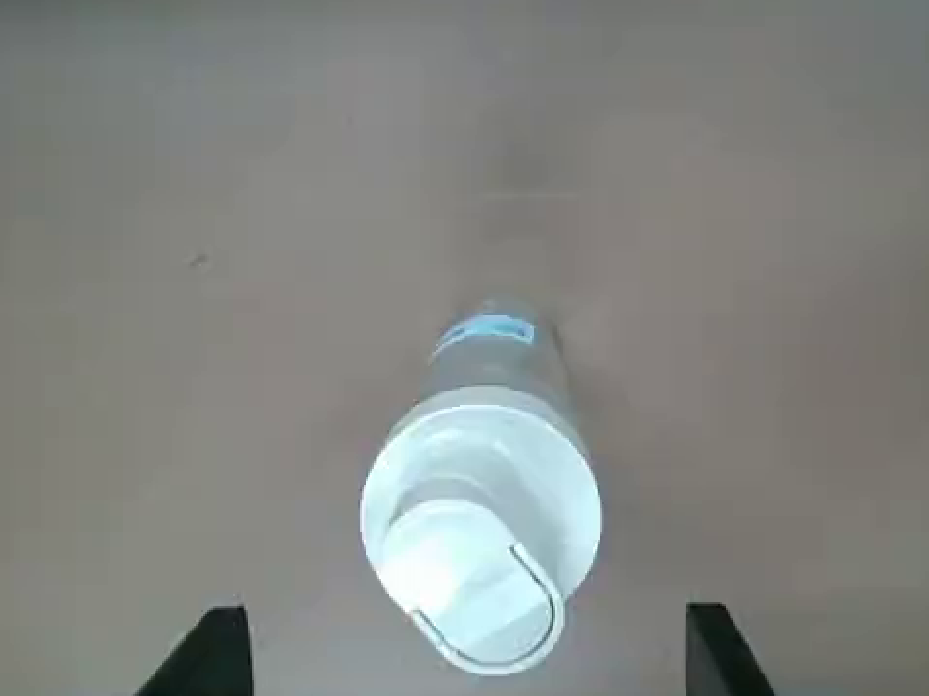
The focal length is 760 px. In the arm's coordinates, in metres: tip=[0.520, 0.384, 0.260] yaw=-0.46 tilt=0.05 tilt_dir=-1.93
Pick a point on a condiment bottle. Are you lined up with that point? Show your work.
Condiment bottle: at (482, 521)
Spot straight below the gripper: (475, 612)
Gap right in the picture ≈ 0.002 m
Gap up in the picture ≈ 0.020 m
Picture right, in the arm's axes = (cos(yaw), sin(yaw)) = (cos(-0.46), sin(-0.46)) = (0.896, -0.444)
Picture up, in the arm's axes = (-sin(yaw), cos(yaw)) = (0.444, 0.896)
Move = gap right × picture right + gap up × picture up = 0.002 × (0.896, -0.444) + 0.020 × (0.444, 0.896) = (0.011, 0.017) m
Goal = tip + move = (0.520, 0.384) + (0.011, 0.017) = (0.531, 0.401) m
Distance to move = √(0.011² + 0.017²) = 0.02025 m
Lined up (within 0.02 m)? 0.02025 ≥ 0.02, so no
